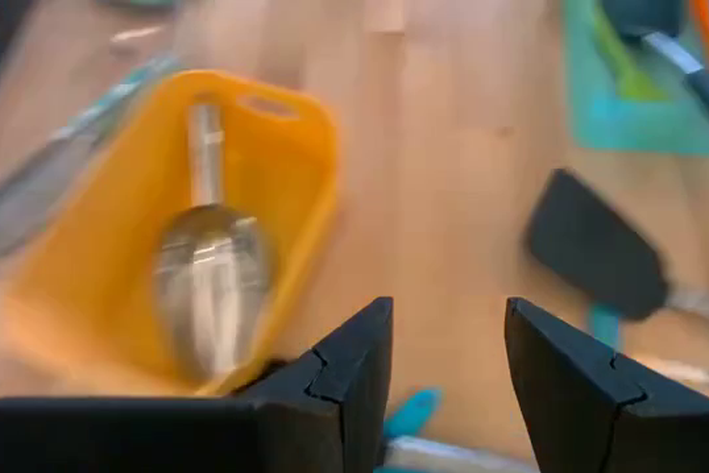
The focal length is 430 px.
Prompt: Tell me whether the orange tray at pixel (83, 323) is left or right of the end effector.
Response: Left.

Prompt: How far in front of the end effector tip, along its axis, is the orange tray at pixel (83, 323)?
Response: 6.0 in.

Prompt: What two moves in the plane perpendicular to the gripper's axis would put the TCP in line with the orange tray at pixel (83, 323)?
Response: 9.1 in left, then 3.7 in down.

